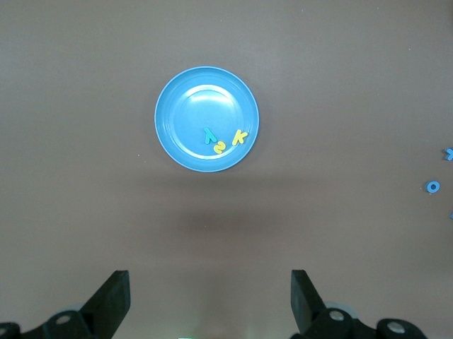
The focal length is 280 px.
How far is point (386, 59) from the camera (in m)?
0.514
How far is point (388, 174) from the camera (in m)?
0.558
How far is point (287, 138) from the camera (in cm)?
54.7
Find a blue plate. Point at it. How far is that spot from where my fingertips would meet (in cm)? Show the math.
Where the fingertips would meet: pixel (211, 276), depth: about 16.4 cm
Blue plate: pixel (207, 116), depth: about 53.7 cm
Forward = object depth - fingertip depth = 53.7 - 16.4 = 37.3 cm
Right of the fingertips: about -3.2 cm
Down from the fingertips: about -17.1 cm
Total distance = sqrt(forward^2 + right^2 + down^2) = sqrt(37.3^2 + (-3.2)^2 + (-17.1)^2) = 41.2 cm
